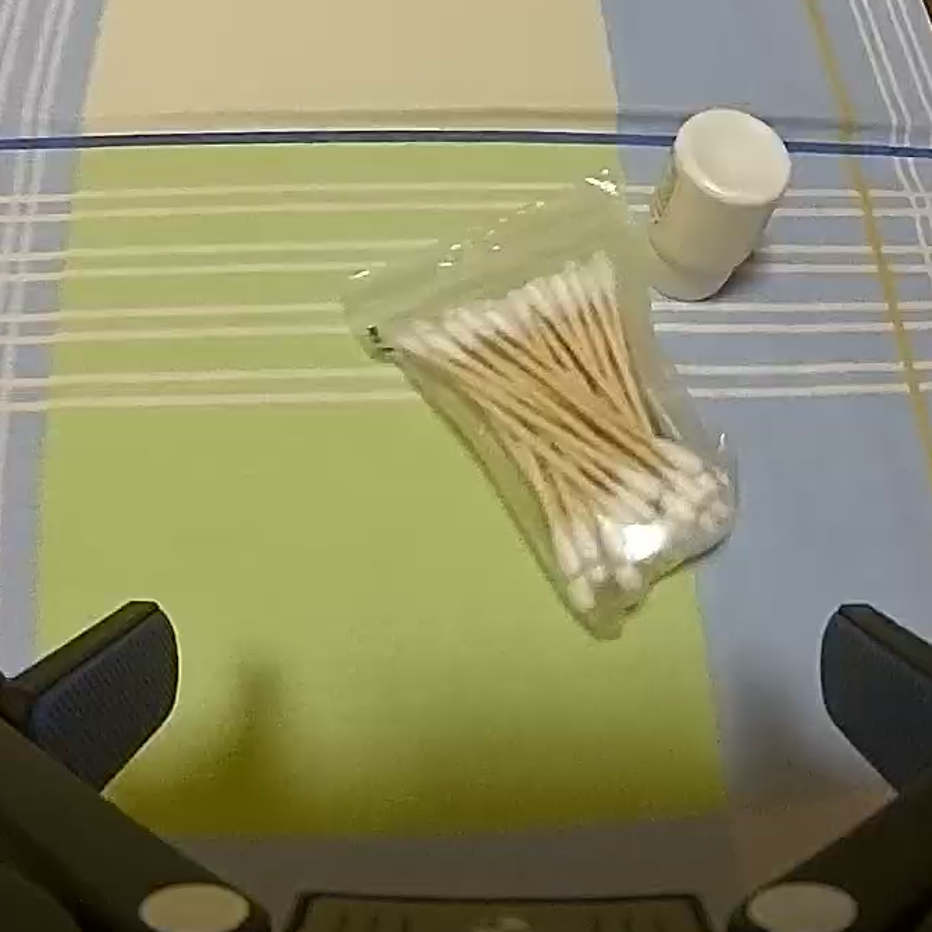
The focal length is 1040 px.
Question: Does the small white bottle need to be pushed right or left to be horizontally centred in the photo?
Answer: left

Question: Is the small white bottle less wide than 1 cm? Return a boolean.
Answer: false

